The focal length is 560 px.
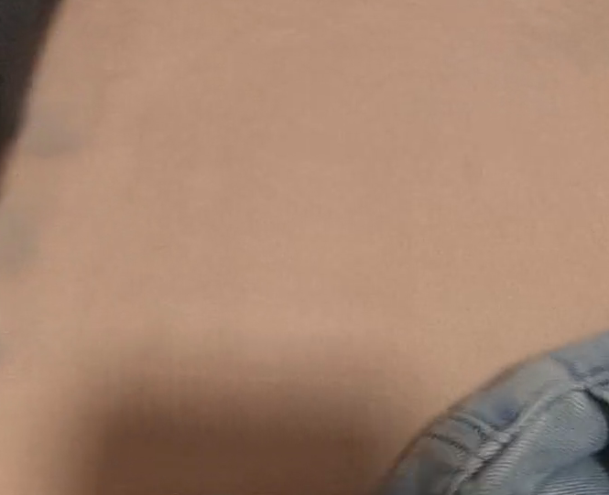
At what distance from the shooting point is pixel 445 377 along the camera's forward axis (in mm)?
144

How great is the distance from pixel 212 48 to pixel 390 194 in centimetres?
10.7

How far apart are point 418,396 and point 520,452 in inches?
1.43

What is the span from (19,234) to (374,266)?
11.8 cm

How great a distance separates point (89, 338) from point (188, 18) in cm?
15.8

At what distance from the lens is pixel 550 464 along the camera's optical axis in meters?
0.11

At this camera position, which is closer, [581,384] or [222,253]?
[581,384]

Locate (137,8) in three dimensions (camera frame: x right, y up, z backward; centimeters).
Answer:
(-8.4, 11.8, -25.2)

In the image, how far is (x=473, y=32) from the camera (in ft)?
0.78

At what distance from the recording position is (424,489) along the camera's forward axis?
10.8 cm

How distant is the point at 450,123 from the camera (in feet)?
0.66

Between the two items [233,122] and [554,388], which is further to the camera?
[233,122]

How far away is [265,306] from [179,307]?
25mm

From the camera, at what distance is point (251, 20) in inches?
9.49

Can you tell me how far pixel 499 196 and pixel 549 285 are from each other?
36 mm

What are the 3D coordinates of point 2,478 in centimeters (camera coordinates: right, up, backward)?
(-8.5, -5.6, -13.0)

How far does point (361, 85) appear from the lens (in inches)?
8.37

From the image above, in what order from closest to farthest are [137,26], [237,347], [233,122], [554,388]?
[554,388] < [237,347] < [233,122] < [137,26]

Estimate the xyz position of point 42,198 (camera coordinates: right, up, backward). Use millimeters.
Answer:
(-92, 21, -185)

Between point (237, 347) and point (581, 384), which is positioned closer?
point (581, 384)

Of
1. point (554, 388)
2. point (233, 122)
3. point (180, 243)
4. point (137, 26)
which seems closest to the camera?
point (554, 388)

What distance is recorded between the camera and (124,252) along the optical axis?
17.0 cm

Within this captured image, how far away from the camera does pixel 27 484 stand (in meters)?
0.13
